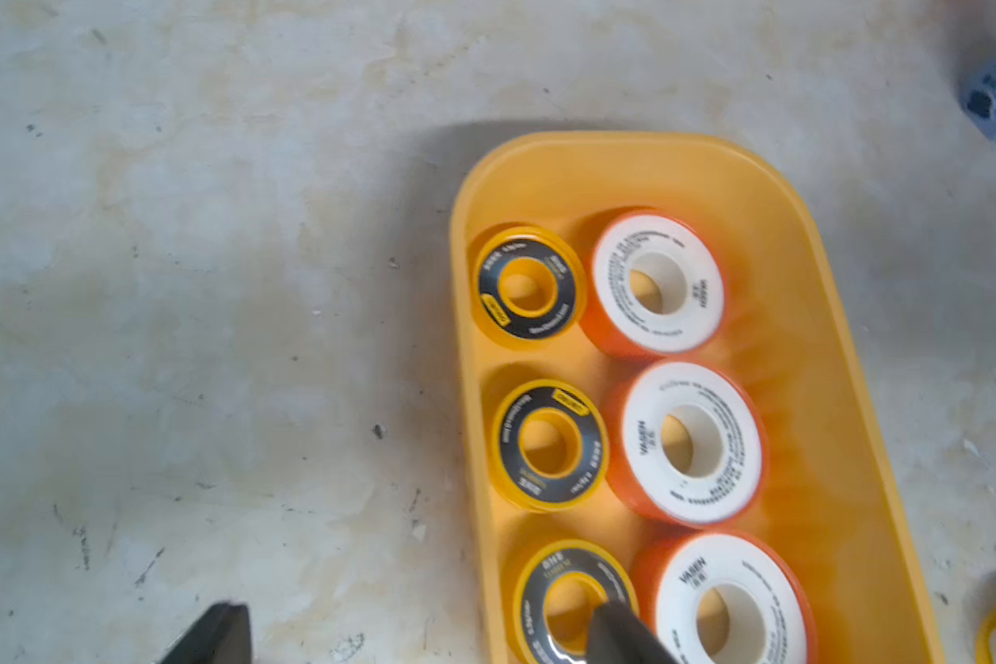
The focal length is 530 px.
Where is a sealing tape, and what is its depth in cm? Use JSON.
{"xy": [649, 242], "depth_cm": 25.9}
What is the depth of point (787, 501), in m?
0.229
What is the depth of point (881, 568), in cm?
19.5
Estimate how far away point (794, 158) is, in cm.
32.5
